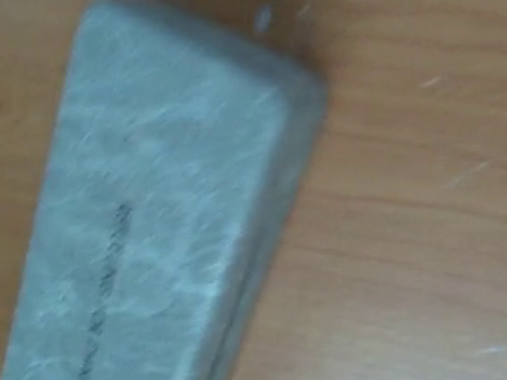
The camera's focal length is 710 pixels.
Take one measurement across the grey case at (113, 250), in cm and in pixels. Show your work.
Real span: about 7.0 cm
Opposite edges: (34, 222), (253, 302)
Span in pixels = sqrt((253 - 34)^2 + (302 - 222)^2) = 233 px
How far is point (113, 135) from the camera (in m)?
0.20
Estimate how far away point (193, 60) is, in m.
0.18
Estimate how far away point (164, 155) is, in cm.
19.2
